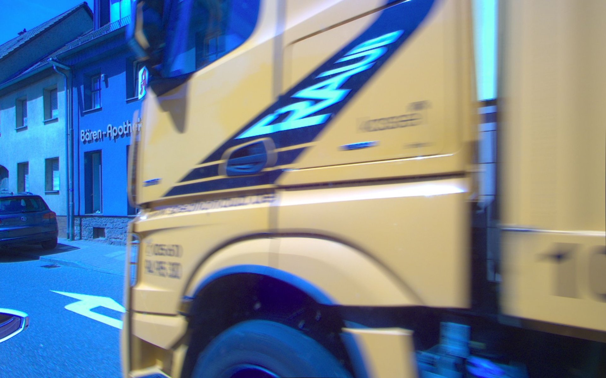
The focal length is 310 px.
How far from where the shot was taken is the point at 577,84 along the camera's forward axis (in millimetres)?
1141

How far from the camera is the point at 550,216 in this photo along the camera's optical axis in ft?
3.82

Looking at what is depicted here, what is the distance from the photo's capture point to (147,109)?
209 cm

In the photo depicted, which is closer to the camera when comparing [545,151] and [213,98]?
[545,151]

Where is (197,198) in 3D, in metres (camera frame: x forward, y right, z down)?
(1.95, -0.67, 0.02)

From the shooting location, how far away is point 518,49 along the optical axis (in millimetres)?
1077

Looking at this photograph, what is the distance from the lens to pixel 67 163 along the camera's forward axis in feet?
37.5

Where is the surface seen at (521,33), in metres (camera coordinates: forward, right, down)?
(1.00, 0.70, -0.50)

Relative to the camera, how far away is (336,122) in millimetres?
1349

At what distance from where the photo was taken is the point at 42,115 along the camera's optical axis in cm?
1230

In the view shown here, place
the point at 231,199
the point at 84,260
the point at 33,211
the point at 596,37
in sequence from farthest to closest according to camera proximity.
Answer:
the point at 33,211 > the point at 84,260 > the point at 231,199 > the point at 596,37

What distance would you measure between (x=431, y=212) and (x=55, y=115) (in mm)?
15385

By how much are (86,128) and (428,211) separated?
1253cm

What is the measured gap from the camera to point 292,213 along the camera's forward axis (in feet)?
5.42

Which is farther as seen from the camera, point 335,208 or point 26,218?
point 26,218

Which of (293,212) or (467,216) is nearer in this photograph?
(467,216)

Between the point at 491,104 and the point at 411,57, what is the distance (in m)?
0.44

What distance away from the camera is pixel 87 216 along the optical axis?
10821 mm

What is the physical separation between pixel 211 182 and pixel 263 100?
57 centimetres

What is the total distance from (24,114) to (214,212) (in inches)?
671

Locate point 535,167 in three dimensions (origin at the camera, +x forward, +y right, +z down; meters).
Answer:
(1.22, 0.92, -0.10)

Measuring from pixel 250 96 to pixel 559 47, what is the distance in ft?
4.00

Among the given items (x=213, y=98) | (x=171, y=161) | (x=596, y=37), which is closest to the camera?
(x=596, y=37)
